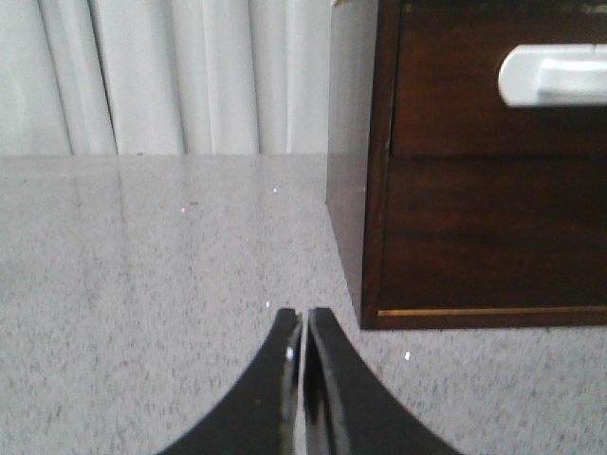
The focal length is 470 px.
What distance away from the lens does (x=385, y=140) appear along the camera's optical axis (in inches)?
10.42

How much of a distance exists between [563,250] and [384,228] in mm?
115

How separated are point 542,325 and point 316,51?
1.832ft

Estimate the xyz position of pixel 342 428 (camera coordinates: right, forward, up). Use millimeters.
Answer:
(5, 66, -31)

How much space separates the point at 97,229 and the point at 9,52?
1.421 ft

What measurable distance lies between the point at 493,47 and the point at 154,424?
26.3 cm

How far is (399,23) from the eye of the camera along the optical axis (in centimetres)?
24.6

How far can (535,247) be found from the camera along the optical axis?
0.967ft

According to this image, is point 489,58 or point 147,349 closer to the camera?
point 489,58

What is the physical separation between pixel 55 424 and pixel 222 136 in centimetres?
59.8

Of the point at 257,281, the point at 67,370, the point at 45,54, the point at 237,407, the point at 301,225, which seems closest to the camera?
the point at 237,407

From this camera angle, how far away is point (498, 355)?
28.5 cm

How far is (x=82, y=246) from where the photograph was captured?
1.466 ft

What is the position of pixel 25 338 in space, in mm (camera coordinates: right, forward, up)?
(-182, 308, -85)

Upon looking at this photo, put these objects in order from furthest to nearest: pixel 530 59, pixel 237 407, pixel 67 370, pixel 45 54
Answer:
1. pixel 45 54
2. pixel 67 370
3. pixel 530 59
4. pixel 237 407

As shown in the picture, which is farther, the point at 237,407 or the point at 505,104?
the point at 505,104

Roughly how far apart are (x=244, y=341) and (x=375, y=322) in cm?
8.6

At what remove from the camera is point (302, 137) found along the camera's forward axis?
2.605 ft

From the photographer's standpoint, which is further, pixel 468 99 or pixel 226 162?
pixel 226 162

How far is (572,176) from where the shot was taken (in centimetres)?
27.9

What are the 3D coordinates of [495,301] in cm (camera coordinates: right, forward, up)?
(12.5, 30.7, -6.1)

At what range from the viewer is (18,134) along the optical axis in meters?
0.78

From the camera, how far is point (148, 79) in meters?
0.75
